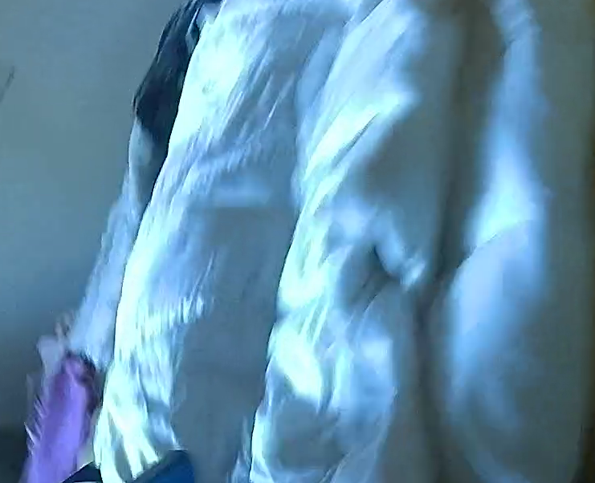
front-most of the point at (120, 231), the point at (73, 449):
the point at (73, 449)
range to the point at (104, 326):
0.95 m
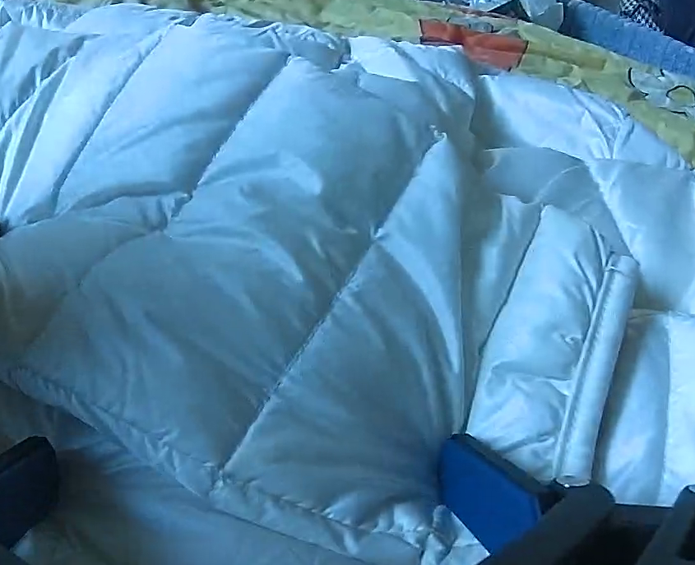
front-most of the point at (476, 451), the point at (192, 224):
the point at (476, 451)
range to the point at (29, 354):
0.12 m
